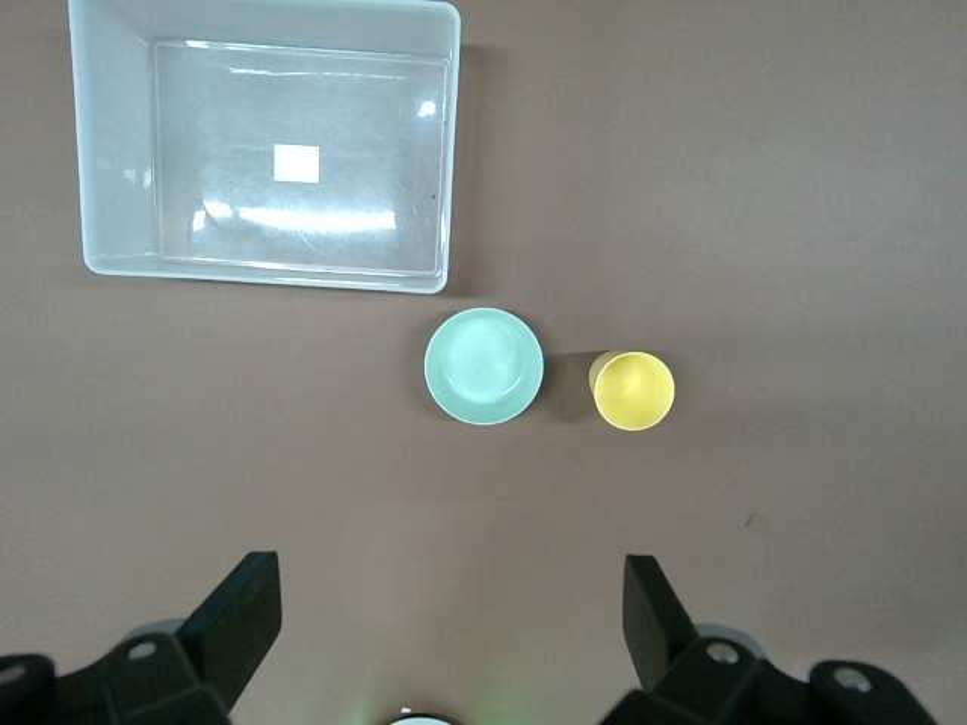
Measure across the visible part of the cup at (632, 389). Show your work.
Real size ~ 7.7 cm
Edge pixels: (632, 352), (632, 431)
Size in pixels = 431 - 352 = 79 px
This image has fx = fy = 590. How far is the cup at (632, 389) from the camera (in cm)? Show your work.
Depth = focal length * real size / size in pixels = 590 * 7.7 / 79 = 57.5 cm
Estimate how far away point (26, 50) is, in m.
0.570
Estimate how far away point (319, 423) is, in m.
0.641
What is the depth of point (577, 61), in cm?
58.3
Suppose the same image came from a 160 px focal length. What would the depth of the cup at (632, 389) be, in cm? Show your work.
Depth = focal length * real size / size in pixels = 160 * 7.7 / 79 = 15.6 cm
